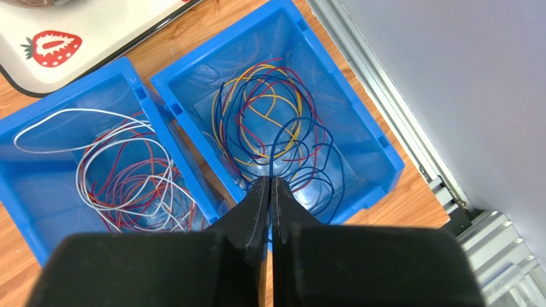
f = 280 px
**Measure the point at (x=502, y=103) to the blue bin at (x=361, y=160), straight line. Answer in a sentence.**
The estimated distance from the blue bin at (x=361, y=160) to the point at (x=502, y=103) is 15.7 centimetres.

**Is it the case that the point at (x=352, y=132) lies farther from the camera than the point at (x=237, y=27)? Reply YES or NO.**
YES

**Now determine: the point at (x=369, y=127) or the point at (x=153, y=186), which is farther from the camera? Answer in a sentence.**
Between the point at (x=369, y=127) and the point at (x=153, y=186), the greater distance from the camera belongs to the point at (x=153, y=186).

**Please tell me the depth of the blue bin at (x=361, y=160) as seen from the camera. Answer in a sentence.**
The blue bin at (x=361, y=160) has a depth from the camera of 32.6 centimetres.

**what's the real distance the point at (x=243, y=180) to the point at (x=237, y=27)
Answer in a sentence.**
The distance of the point at (x=243, y=180) from the point at (x=237, y=27) is about 18.1 centimetres.

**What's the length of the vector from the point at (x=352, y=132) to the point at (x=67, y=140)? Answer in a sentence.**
A straight line from the point at (x=352, y=132) to the point at (x=67, y=140) would be 30.7 centimetres long.

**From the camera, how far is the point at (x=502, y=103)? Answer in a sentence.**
The estimated depth of the point at (x=502, y=103) from the camera is 29.2 centimetres.

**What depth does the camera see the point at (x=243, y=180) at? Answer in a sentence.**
The point at (x=243, y=180) appears at a camera distance of 35.4 centimetres.

